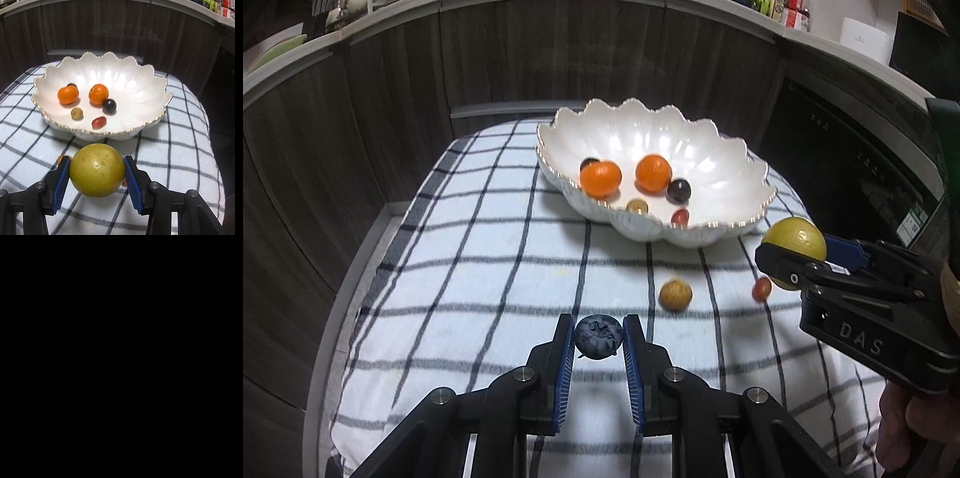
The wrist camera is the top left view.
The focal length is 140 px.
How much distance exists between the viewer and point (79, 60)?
0.345m

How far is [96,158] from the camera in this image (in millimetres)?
95

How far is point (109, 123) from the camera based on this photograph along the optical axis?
0.862 ft

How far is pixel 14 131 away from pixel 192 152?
1.191 feet

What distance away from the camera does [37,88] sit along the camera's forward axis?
0.778 feet

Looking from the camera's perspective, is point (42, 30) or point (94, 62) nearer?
point (94, 62)

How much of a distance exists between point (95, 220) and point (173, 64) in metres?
0.766

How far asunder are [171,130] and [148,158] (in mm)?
89

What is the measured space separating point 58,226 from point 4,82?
1.090 m

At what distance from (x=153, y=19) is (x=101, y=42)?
30.5 centimetres

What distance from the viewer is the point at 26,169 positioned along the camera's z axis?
17.5 centimetres

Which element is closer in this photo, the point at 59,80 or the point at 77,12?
the point at 59,80

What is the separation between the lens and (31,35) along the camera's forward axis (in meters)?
0.626

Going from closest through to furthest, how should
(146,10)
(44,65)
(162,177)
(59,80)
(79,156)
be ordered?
(79,156) < (162,177) < (59,80) < (44,65) < (146,10)

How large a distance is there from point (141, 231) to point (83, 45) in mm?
809

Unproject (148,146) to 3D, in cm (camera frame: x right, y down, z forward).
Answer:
(5.7, 5.2, 24.1)

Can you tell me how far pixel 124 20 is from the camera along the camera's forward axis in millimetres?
553

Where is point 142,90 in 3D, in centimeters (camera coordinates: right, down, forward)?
(6.2, -6.5, 33.0)

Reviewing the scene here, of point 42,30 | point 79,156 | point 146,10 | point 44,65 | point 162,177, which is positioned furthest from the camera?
point 42,30

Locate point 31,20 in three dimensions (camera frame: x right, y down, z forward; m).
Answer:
(-0.482, -0.601, 0.549)

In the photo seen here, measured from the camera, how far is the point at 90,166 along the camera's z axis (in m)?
0.092

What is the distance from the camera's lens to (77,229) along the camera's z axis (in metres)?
0.128

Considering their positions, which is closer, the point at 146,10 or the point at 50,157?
the point at 50,157
